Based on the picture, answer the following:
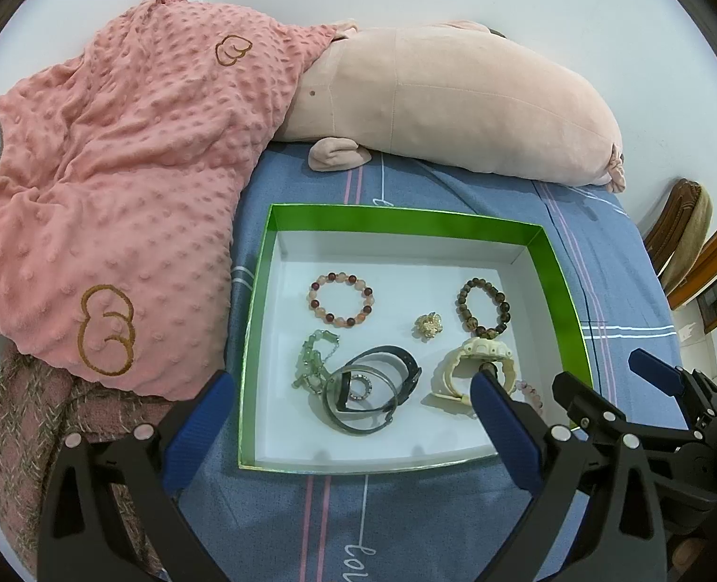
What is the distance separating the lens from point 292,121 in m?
0.341

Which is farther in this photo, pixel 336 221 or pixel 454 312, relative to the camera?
pixel 454 312

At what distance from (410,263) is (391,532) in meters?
0.264

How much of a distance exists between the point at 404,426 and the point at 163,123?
0.361 meters

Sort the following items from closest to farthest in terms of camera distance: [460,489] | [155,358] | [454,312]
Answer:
[155,358] < [460,489] < [454,312]

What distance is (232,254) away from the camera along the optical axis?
0.917ft

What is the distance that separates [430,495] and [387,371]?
12.1 cm

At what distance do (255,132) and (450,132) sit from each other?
0.814 ft

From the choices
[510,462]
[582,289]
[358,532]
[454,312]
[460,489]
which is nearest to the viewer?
[510,462]

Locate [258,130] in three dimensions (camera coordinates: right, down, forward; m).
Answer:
(-0.115, -0.188, 0.288)

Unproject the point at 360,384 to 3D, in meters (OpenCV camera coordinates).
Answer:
(0.002, 0.081, 0.241)

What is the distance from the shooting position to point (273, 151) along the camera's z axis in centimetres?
38.2

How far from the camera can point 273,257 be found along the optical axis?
0.251 metres

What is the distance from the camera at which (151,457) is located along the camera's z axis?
2.05 inches

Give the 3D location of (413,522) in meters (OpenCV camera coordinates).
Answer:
(0.048, 0.196, 0.184)

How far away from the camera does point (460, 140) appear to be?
33.9cm

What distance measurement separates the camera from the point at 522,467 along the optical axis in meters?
0.063

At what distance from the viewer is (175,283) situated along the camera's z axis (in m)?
0.181

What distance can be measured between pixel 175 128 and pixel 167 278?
0.157m

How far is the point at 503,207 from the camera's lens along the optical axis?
37.6 centimetres

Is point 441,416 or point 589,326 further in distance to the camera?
point 589,326

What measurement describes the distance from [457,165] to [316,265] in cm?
26.2
